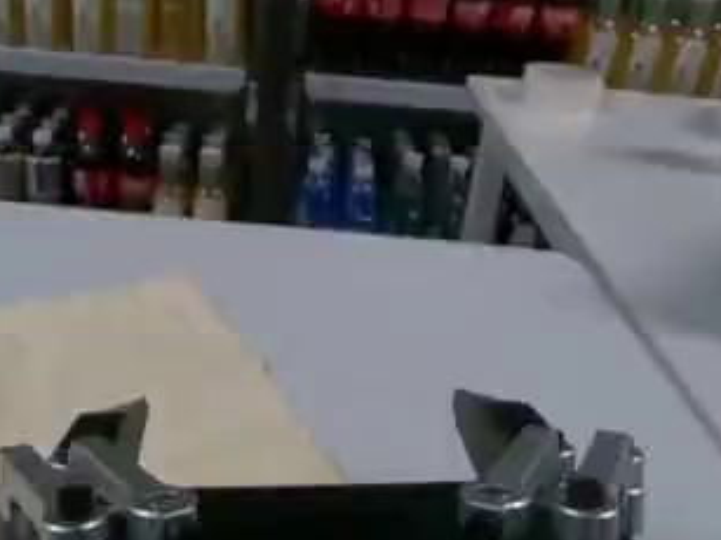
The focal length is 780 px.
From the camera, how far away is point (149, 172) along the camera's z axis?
4.374ft

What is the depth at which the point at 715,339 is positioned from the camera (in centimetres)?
51.4

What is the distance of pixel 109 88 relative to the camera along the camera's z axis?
4.736ft

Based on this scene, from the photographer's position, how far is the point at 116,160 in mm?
1313

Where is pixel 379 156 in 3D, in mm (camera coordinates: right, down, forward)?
(31, -212, 1458)

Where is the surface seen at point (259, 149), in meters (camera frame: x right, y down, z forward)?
(-0.163, -0.192, 1.224)

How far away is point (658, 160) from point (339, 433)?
2.050 ft

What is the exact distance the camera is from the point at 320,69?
48.97 inches

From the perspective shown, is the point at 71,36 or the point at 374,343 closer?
the point at 374,343

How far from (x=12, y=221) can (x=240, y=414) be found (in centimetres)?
25.2

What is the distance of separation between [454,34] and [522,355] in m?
0.942

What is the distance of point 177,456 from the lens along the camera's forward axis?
0.341 m

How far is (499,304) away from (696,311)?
14.3cm

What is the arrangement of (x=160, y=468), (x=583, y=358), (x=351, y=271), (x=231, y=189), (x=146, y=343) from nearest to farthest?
(x=160, y=468)
(x=146, y=343)
(x=583, y=358)
(x=351, y=271)
(x=231, y=189)

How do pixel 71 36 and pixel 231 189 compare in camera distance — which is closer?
pixel 71 36

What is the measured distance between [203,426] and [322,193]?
1.007 m

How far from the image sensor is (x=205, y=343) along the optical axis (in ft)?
1.387

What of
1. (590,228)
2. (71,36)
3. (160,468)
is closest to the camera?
(160,468)

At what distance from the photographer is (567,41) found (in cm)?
131.5

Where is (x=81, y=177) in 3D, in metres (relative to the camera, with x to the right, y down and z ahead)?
(-0.486, -0.161, 1.306)

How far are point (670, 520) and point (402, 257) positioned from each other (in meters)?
0.256

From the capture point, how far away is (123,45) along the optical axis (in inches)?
48.64

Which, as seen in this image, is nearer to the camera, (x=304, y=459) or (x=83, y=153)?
(x=304, y=459)
